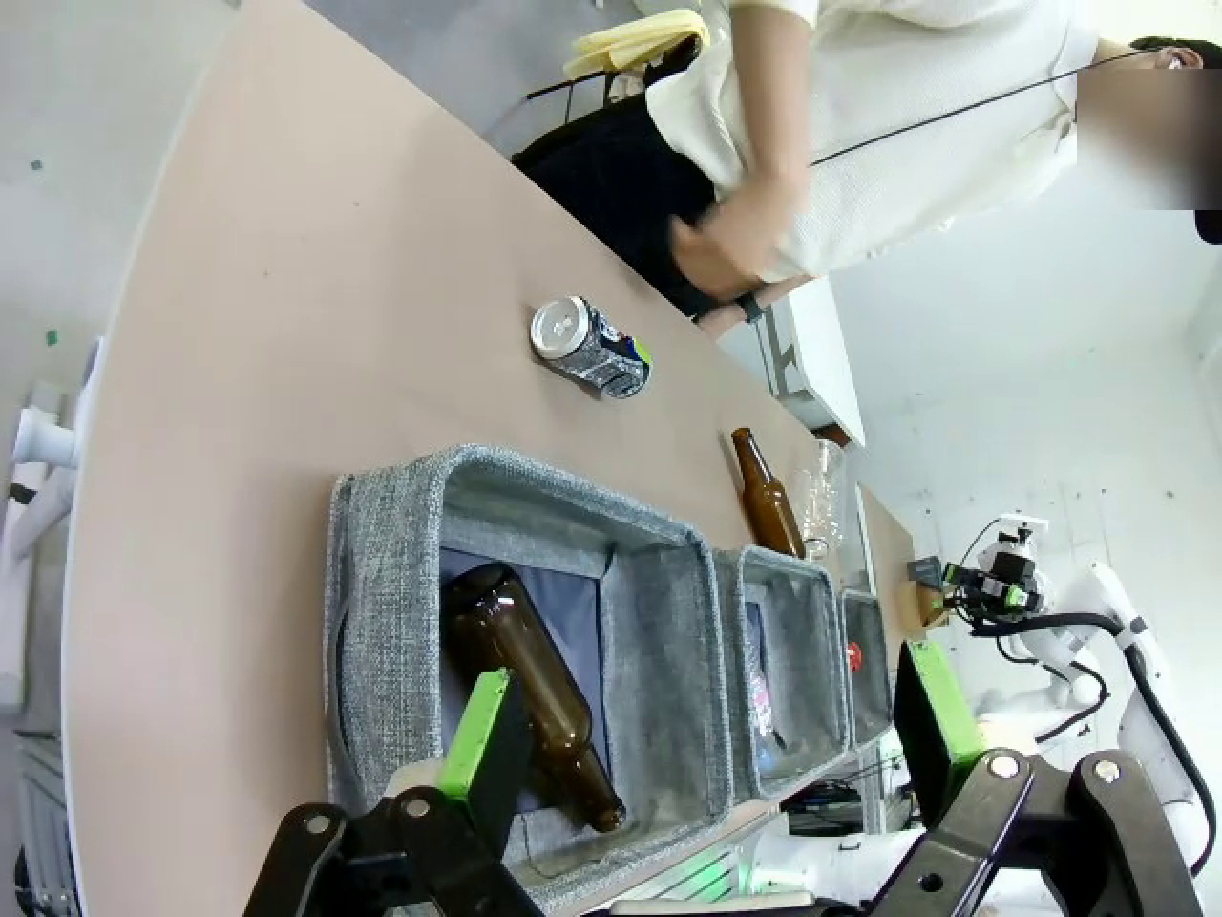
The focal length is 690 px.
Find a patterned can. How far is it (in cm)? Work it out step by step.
Position in the image: (575, 339)
Opposite edges: (569, 375), (608, 325)
Size in the image = √((608 - 569)² + (375 - 325)²) = 63 px
True size ≈ 4.9 cm
Distance from the camera = focal length · true size / size in the image = 690 · 4.9 / 63 = 53.7 cm
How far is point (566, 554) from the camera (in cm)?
48.4
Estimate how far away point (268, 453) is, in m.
0.304
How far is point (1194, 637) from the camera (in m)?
2.493
